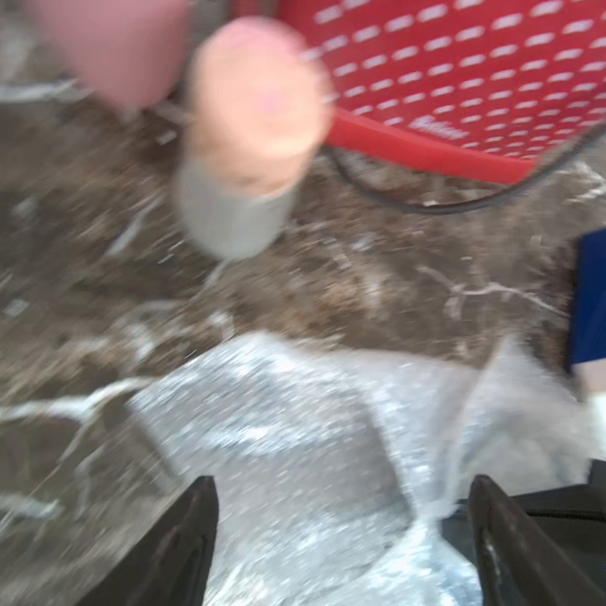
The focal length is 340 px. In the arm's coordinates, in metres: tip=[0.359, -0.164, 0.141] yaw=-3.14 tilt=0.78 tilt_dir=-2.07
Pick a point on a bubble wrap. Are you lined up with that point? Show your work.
Bubble wrap: pixel (331, 447)
Spot straight below the gripper: (253, 429)
Gap right in the image: about 0.051 m
Gap up in the image: about -0.013 m
Image right, in the arm's axes = (cos(yaw), sin(yaw)) = (cos(-3.14), sin(-3.14)) = (-1.000, -0.002)
Image up, in the arm's axes = (-sin(yaw), cos(yaw)) = (0.002, -1.000)
Move = gap right * image right + gap up * image up = 0.051 * (-1.000, -0.002) + (-0.013) * (0.002, -1.000) = (-0.051, 0.013) m
New position = tip + move = (0.359, -0.164) + (-0.051, 0.013) = (0.308, -0.151) m
Length of the move = sqrt((-0.051)^2 + 0.013^2) = 0.053 m
Lined up (within 0.02 m)? 0.053 >= 0.02, so no
